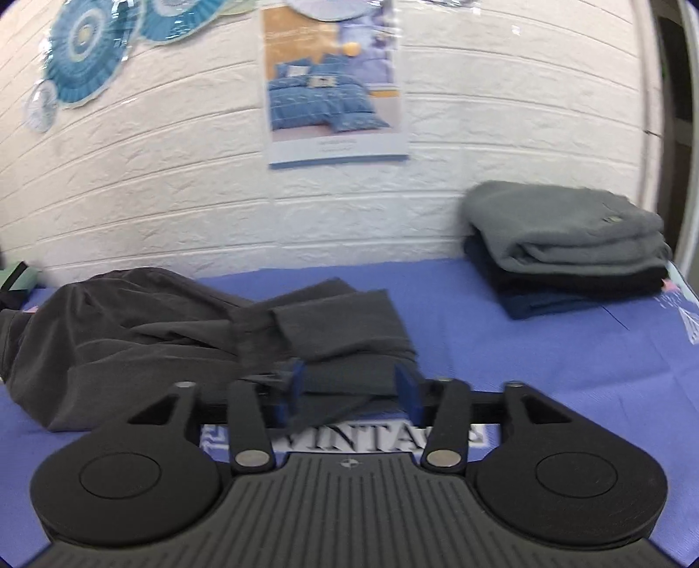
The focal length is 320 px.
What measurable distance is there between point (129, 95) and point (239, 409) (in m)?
0.576

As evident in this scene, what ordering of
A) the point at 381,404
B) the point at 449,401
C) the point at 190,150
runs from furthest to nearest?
the point at 190,150, the point at 381,404, the point at 449,401

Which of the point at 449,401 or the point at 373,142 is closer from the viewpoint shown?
the point at 449,401

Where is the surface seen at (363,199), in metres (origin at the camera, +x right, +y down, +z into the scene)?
(0.019, -0.121, 0.470)

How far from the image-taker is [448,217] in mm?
477

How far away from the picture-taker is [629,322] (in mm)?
277

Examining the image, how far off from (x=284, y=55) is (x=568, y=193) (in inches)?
17.42

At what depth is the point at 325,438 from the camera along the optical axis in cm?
22.6

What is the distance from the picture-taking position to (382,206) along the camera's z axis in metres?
0.474

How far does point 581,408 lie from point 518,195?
0.271 meters

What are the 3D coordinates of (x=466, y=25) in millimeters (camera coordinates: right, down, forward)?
(165, -362, 333)

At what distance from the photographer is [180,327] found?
0.947 ft

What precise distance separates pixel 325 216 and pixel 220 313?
0.220 meters

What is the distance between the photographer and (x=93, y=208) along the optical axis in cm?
48.1

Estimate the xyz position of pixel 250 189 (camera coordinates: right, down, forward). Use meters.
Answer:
(-0.151, -0.140, 0.468)

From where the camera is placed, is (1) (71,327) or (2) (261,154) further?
(2) (261,154)

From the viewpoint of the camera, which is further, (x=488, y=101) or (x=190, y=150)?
(x=190, y=150)

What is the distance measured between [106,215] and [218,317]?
0.385 metres

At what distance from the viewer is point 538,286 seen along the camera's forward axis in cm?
31.2

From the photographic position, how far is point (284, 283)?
438 mm

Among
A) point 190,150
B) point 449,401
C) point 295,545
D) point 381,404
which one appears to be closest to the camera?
point 295,545

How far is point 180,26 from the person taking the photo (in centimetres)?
33.7

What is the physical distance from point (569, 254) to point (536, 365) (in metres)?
0.132
